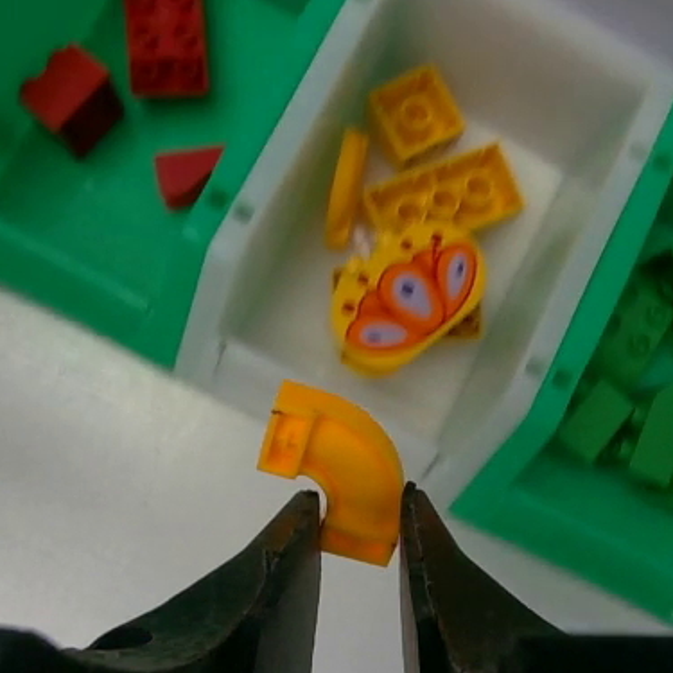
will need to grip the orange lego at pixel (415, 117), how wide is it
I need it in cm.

3.6 cm.

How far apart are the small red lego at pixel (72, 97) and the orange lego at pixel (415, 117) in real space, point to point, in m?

0.139 m.

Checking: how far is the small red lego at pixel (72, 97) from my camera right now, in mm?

272 mm.

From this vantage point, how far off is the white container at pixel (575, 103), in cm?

28.2 cm.

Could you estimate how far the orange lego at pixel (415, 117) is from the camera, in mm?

305 mm.

